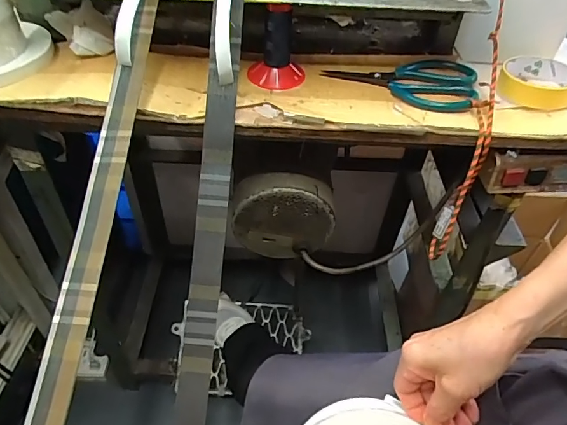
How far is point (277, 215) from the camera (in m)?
0.564
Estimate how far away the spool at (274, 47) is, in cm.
49.2
